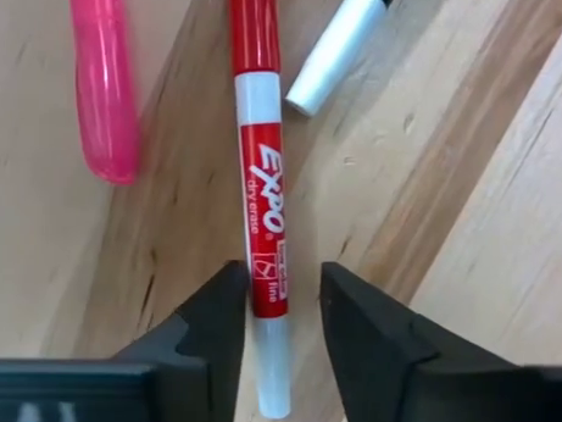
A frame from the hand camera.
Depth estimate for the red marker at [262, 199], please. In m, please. 0.076 metres
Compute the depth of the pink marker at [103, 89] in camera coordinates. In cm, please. 7.1 centimetres
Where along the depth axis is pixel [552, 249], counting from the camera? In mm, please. 88 millimetres
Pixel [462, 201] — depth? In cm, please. 8.5 centimetres
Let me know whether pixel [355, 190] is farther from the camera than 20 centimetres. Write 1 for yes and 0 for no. 0
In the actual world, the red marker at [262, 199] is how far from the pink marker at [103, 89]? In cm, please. 3.6 centimetres
